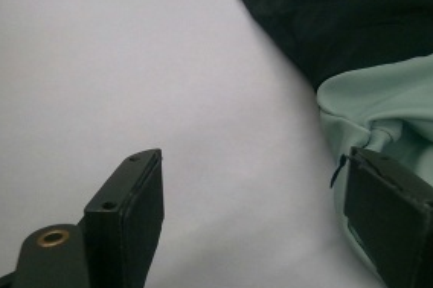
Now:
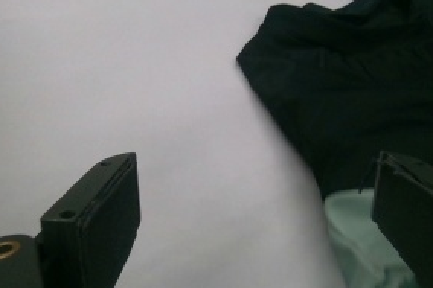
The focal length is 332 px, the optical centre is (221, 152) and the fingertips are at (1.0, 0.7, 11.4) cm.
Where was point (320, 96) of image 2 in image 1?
[316, 5]
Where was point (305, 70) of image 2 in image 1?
out of view
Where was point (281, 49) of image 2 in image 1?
out of view
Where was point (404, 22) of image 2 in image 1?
out of view
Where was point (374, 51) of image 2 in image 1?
out of view
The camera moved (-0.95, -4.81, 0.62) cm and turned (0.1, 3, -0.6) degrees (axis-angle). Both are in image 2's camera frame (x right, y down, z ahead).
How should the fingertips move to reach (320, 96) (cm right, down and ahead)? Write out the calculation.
In image 1: (316, 5)
Lens distortion: small
With the camera's turn undone = (316, 5) rotated by (-0.1, -3, 0.6) degrees = (299, 9)
Disparity in y = 9 - 96 = -87 px
Pixels from centre = 9 - 152 = -143 px
Depth = (focal length × move down - pixels from centre × move ahead) / disparity = (332 × (-4.81) - (-143) × 0.62) / (-87) = (-1596.92 - (-88.66)) / (-87) = -1508.26 / (-87) = 17.3 cm
Right of the camera = (x - centre x) × depth / focal length = (320 - 221) × 17.3 / 332 = 5.2 cm
Down from the camera = (y - centre y) × depth / focal length = (96 - 152) × 17.3 / 332 = -2.9 cm
From the fingertips = (right, down, depth) - fingertips = (5.2, -2.9, 17.3) - (1.0, 0.7, 11.4) = (4.2, -3.6, 5.9) cm
If I closed now, would that point be between the fingertips? no
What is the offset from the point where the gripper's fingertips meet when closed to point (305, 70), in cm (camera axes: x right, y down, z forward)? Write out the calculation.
In image 1: out of view, so can't triangulate
Depth ≈ 20.2 cm
Right of the camera = (x - centre x) × depth / focal length = (305 - 221) × 20.2 / 332 = 5.1 cm
Down from the camera = (y - centre y) × depth / focal length = (70 - 152) × 20.2 / 332 = -5.0 cm
From the fingertips = (right, down, depth) - fingertips = (5.1, -5.0, 20.2) - (1.0, 0.7, 11.4) = (4.1, -5.7, 8.8) cm
If I closed now, would that point be between the fingertips? no
